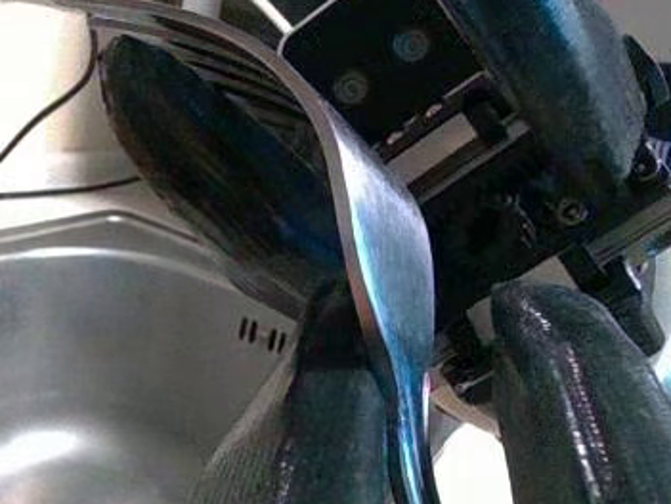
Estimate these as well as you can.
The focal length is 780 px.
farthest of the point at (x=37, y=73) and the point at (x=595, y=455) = point at (x=37, y=73)
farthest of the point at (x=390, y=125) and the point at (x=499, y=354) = point at (x=390, y=125)
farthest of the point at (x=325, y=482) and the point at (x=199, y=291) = point at (x=199, y=291)
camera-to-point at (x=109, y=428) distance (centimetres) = 65.9
